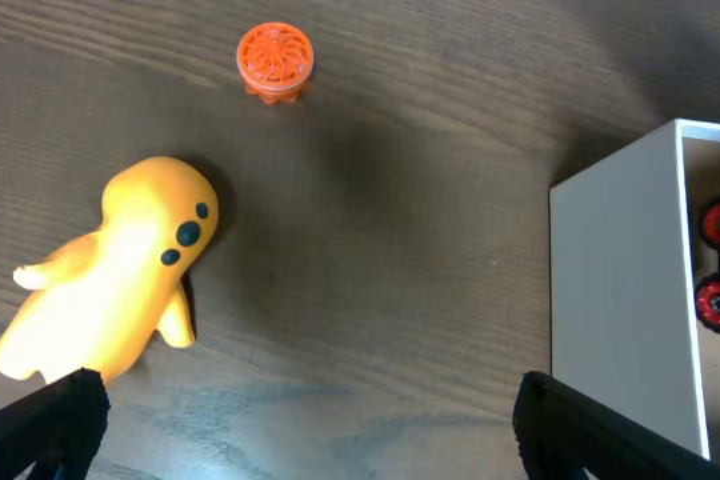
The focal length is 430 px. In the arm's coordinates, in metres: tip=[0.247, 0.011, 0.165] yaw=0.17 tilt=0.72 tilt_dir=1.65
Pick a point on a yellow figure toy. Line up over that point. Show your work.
Yellow figure toy: at (107, 298)
Where the gripper would land: (280, 368)
Gap right in the picture ≈ -0.087 m
Gap up in the picture ≈ 0.034 m
Picture right, in the arm's axes = (cos(yaw), sin(yaw)) = (cos(0.17), sin(0.17)) = (0.986, 0.169)
Picture up, in the arm's axes = (-sin(yaw), cos(yaw)) = (-0.169, 0.986)
Move = gap right × picture right + gap up × picture up = -0.087 × (0.986, 0.169) + 0.034 × (-0.169, 0.986) = (-0.092, 0.019) m
New position = tip + move = (0.247, 0.011) + (-0.092, 0.019) = (0.155, 0.030) m
Length of the move = √((-0.092)² + 0.019²) = 0.094 m
Lined up before moving (within 0.02 m)? 0.094 ≥ 0.02, so no
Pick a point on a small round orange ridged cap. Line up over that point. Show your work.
Small round orange ridged cap: at (276, 48)
Where the gripper would land: (280, 368)
Gap right in the picture ≈ -0.008 m
Gap up in the picture ≈ 0.206 m
Picture right, in the arm's axes = (cos(yaw), sin(yaw)) = (cos(0.17), sin(0.17)) = (0.986, 0.169)
Picture up, in the arm's axes = (-sin(yaw), cos(yaw)) = (-0.169, 0.986)
Move = gap right × picture right + gap up × picture up = -0.008 × (0.986, 0.169) + 0.206 × (-0.169, 0.986) = (-0.043, 0.202) m
New position = tip + move = (0.247, 0.011) + (-0.043, 0.202) = (0.204, 0.213) m
Length of the move = √((-0.043)² + 0.202²) = 0.207 m
Lined up before moving (within 0.02 m)? 0.207 ≥ 0.02, so no
